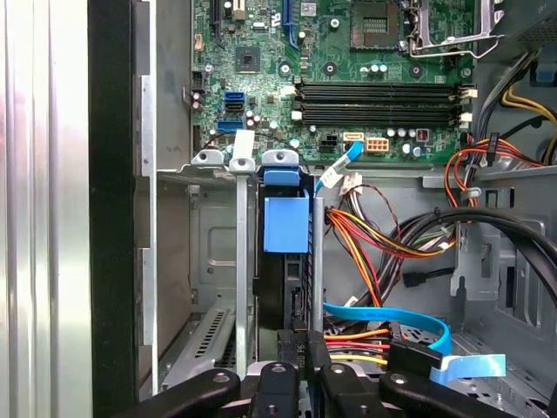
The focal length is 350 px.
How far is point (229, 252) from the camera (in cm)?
32.4
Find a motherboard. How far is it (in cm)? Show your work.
Location: (318, 74)
Edges: (191, 81), (473, 81)
Size in pixels = 473 - 191 = 282 px
Physical size ≈ 24.7 cm
Distance from the camera = focal length × physical size / size in pixels = 350 × 24.7 / 282 = 30.7 cm
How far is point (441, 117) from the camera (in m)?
0.298
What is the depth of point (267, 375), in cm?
10.8
